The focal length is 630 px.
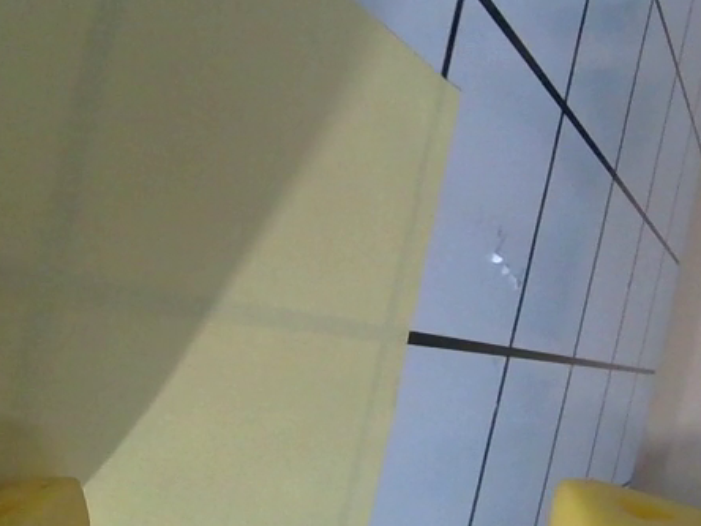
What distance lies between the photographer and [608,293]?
1.226ft

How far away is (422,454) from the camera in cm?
20.1

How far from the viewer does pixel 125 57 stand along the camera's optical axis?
0.092m

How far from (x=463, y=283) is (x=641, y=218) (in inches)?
10.40

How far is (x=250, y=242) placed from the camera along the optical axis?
0.120 m

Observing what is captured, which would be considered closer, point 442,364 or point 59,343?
point 59,343

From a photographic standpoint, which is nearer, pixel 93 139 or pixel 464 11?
pixel 93 139

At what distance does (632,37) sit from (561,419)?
0.198m

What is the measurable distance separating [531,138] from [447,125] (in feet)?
0.217

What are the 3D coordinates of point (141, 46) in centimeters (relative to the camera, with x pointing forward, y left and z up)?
(9.4, 3.2, 3.3)

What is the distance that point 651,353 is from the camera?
0.540 m

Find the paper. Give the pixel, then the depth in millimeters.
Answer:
[119,212], 95 millimeters

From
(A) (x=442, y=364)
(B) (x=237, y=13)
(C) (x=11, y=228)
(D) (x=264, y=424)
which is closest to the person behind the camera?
(C) (x=11, y=228)

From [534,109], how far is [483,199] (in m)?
0.047

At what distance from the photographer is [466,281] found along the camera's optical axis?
8.13 inches

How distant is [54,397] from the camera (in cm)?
9.0

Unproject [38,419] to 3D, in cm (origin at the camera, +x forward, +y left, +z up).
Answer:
(8.9, 4.6, -2.3)

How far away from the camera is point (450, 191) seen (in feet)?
0.612
